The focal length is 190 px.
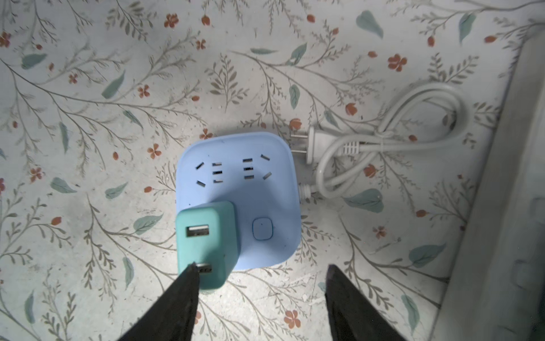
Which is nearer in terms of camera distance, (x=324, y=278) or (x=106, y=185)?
(x=324, y=278)

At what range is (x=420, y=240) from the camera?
0.525 feet

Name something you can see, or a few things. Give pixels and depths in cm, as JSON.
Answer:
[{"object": "light blue square socket block", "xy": [265, 182], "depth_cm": 15.0}, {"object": "teal plug", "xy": [203, 236], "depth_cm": 10.2}]

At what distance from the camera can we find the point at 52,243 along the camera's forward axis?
0.191m

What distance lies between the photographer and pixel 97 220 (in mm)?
190

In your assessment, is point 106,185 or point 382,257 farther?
point 106,185

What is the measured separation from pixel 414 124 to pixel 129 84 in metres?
0.285

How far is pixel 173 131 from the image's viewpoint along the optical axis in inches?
7.62

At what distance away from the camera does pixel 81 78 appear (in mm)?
212

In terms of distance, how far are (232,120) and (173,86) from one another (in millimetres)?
72

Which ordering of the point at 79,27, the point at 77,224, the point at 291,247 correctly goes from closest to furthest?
the point at 291,247
the point at 77,224
the point at 79,27

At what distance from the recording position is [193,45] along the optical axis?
0.203 meters

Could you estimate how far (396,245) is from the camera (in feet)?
0.530

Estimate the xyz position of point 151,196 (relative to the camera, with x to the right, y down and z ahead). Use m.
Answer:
(-0.108, 0.028, 0.187)

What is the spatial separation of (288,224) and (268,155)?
0.052m

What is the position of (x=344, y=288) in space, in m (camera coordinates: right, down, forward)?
(0.033, 0.046, 0.077)

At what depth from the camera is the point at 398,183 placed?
16.8cm

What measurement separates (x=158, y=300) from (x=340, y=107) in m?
0.185
